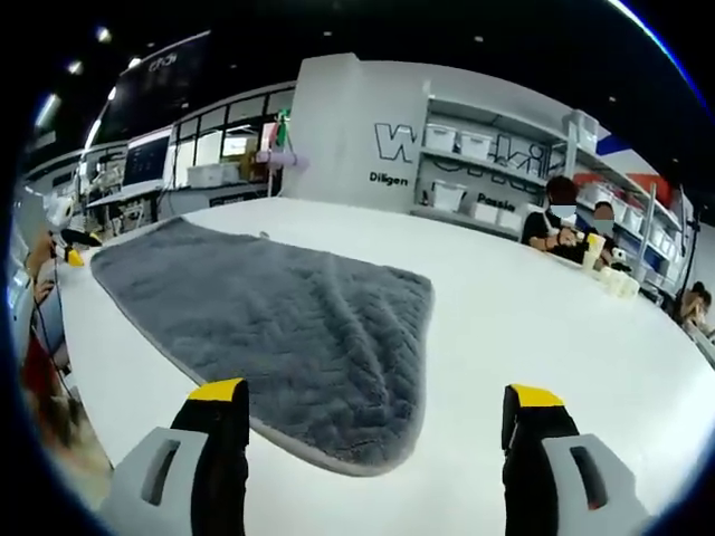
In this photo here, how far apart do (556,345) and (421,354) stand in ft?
0.675

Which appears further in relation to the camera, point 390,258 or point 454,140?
point 454,140

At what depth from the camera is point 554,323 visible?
0.292m

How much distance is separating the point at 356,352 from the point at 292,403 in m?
0.073

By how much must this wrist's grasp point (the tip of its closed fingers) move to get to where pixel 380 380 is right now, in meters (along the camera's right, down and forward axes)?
(-0.004, 0.023, 0.044)

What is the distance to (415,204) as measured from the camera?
2.133 m

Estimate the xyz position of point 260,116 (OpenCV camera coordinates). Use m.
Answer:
(-1.945, -2.875, 3.125)

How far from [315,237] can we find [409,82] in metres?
2.816

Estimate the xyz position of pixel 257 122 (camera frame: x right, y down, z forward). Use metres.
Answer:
(-2.021, -2.800, 3.183)

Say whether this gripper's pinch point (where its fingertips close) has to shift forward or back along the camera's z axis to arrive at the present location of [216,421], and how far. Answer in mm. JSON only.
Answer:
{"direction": "back", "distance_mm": 65}

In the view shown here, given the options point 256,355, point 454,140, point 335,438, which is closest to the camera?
point 335,438

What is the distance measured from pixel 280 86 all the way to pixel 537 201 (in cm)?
426.9

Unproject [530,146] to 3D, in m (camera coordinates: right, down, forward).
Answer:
(1.891, -1.572, 2.011)

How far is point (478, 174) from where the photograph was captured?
91.64 inches

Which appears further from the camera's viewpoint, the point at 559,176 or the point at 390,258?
the point at 559,176

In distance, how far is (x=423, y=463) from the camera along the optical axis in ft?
0.366

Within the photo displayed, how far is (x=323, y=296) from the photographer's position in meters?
0.275

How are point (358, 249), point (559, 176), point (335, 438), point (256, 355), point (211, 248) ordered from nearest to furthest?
point (335, 438), point (256, 355), point (211, 248), point (358, 249), point (559, 176)

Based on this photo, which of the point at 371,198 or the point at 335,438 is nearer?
the point at 335,438

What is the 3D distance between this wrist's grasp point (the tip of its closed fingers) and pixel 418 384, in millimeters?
60

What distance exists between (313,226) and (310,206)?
1.318 ft

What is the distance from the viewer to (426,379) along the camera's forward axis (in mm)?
182

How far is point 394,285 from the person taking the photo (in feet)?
1.078

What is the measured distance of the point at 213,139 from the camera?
11.461 ft

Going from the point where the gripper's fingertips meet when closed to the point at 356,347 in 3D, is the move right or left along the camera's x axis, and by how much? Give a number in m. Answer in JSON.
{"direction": "left", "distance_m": 0.023}

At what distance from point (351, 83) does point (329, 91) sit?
29.5 centimetres

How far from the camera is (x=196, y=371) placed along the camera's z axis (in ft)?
0.472
